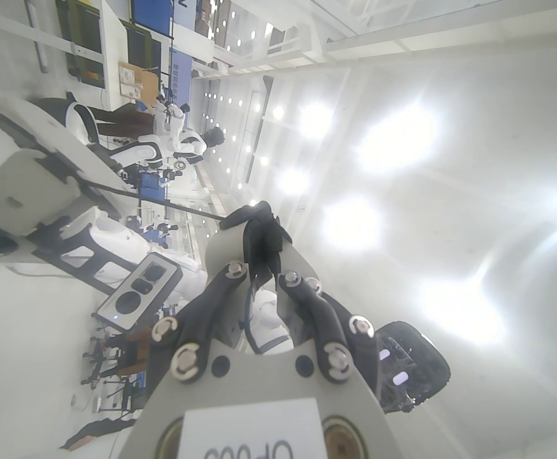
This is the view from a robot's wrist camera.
the point at (371, 453) distance from lens = 0.05 m
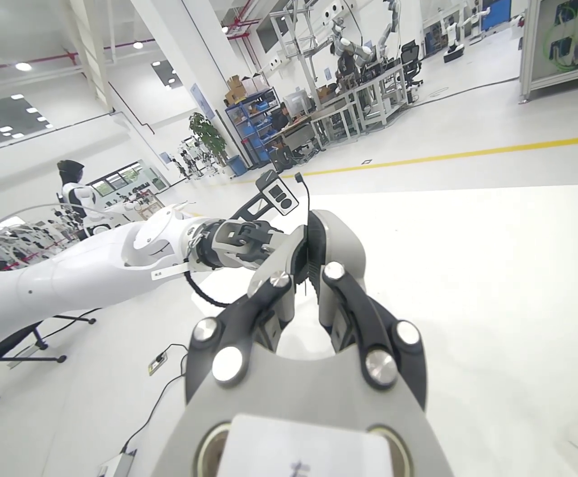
the tabletop at (452, 253) distance from lens = 0.38 m
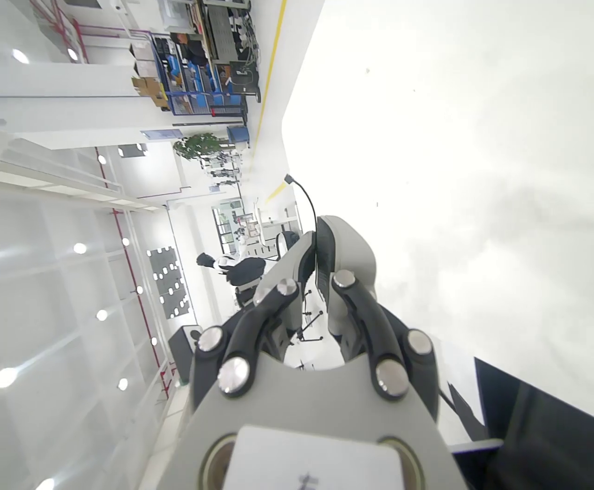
the counter at (441, 138) distance from lens = 0.23 m
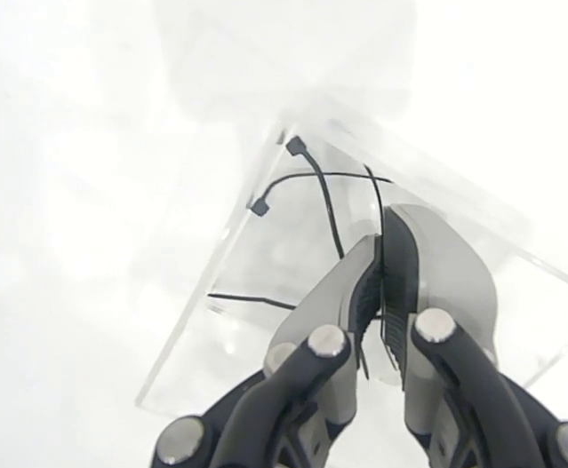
the point at (219, 51) distance from lens = 0.12 m
